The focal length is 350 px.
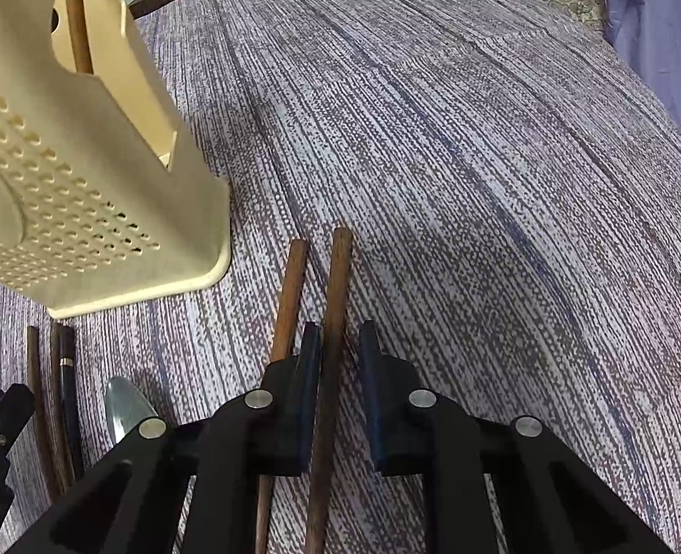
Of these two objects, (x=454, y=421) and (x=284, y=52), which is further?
(x=284, y=52)

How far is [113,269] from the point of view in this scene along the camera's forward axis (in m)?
0.13

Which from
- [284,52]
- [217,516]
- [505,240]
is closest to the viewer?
[217,516]

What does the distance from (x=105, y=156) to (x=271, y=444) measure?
0.09 m

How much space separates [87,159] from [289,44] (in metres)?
0.22

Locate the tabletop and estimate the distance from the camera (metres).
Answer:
(480, 133), 0.164 metres

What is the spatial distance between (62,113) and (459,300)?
14.5 cm

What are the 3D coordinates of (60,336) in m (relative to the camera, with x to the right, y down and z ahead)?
(-0.159, 0.039, 0.150)

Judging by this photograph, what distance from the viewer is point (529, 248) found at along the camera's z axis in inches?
5.30

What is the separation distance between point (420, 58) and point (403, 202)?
120mm

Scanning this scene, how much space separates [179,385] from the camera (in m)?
0.14

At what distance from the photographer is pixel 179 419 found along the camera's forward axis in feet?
0.42

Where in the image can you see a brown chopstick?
(332, 321)

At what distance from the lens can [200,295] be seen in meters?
0.15

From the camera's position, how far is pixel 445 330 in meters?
0.13

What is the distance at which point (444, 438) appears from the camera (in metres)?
0.06

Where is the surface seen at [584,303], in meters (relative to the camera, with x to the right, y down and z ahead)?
(0.102, 0.014, 0.121)

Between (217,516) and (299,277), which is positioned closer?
(217,516)

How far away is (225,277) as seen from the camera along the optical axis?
153 millimetres
